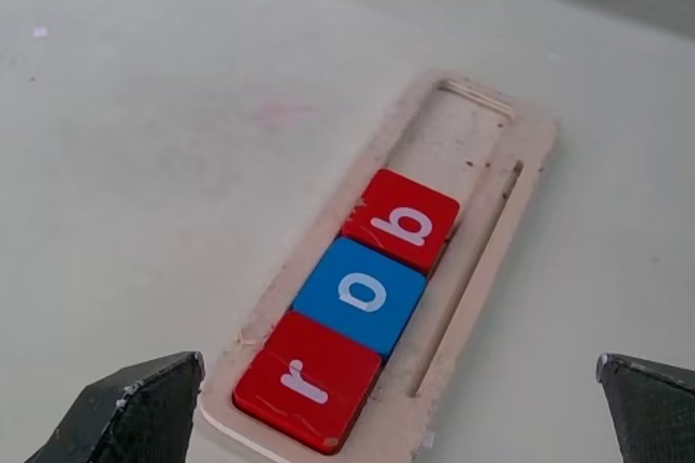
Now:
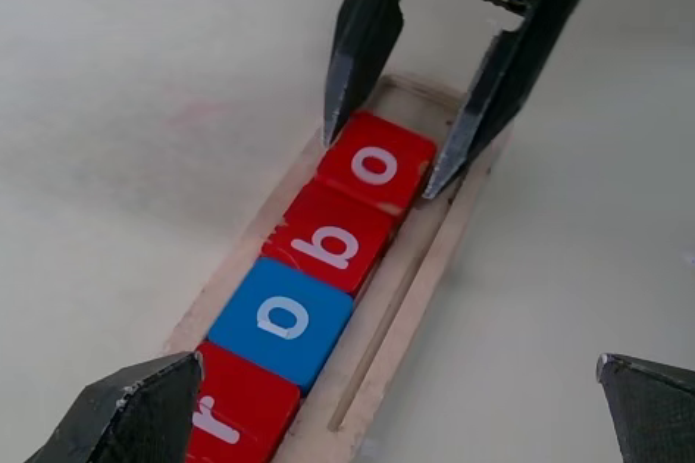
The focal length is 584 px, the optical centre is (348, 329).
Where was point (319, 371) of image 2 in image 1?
[396, 342]
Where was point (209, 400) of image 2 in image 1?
[298, 363]
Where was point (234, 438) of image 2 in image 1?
[323, 399]
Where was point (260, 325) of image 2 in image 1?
[342, 298]
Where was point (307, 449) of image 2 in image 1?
[388, 412]
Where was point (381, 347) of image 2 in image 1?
[451, 324]
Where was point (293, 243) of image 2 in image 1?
[372, 221]
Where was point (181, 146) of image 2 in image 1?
[257, 135]
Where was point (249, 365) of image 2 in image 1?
[333, 333]
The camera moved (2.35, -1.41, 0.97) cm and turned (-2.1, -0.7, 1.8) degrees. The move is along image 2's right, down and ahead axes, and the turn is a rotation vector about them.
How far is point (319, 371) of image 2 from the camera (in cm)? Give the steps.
Match in image 1: (396, 342)
Lens distortion: small
Without the rotation = (396, 342) rotated by (2.1, 0.7, -1.8) degrees = (403, 319)
Shift in x = 403 - 319 = 84 px
Pixels from centre = 403 - 348 = 55 px
Depth = (focal length * move right - pixels from centre * move ahead) / shift = (584 * 2.35 - 55 * 0.97) / 84 = (1372.4 - 53.35) / 84 = 1319.05 / 84 = 15.7 cm
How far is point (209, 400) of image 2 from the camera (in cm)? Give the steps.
Match in image 1: (298, 363)
Lens distortion: small
Without the rotation = (298, 363) rotated by (2.1, 0.7, -1.8) degrees = (306, 343)
Shift in x = 306 - 209 = 97 px
Pixels from centre = 306 - 348 = -42 px
Depth = (focal length * move right - pixels from centre * move ahead) / shift = (584 * 2.35 - (-42) * 0.97) / 97 = (1372.4 - (-40.74)) / 97 = 1413.14 / 97 = 14.6 cm
